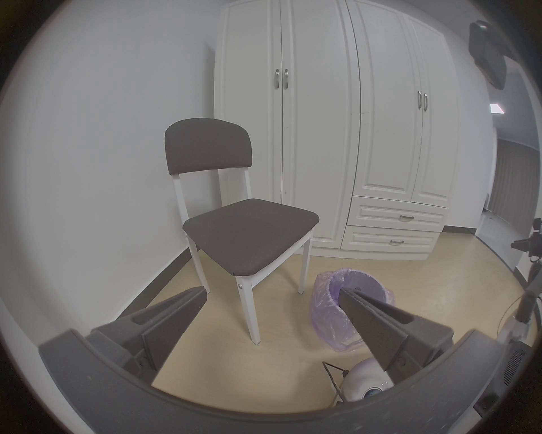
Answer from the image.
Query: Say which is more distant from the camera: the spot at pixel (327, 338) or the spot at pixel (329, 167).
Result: the spot at pixel (329, 167)
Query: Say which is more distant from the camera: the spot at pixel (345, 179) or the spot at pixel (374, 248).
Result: the spot at pixel (374, 248)
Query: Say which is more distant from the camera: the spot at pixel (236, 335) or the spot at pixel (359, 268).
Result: the spot at pixel (359, 268)
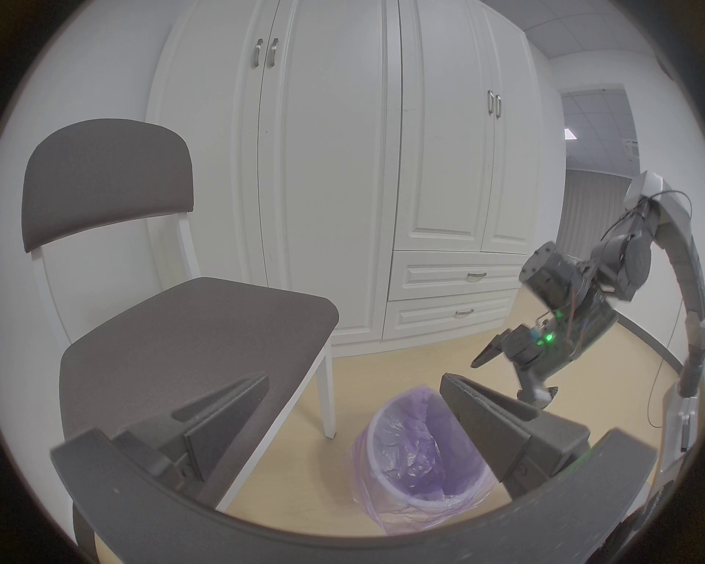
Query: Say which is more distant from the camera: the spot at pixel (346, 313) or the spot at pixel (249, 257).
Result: the spot at pixel (346, 313)
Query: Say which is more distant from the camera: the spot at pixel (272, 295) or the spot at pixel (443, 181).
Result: the spot at pixel (443, 181)
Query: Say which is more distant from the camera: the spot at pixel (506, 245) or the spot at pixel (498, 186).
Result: the spot at pixel (506, 245)
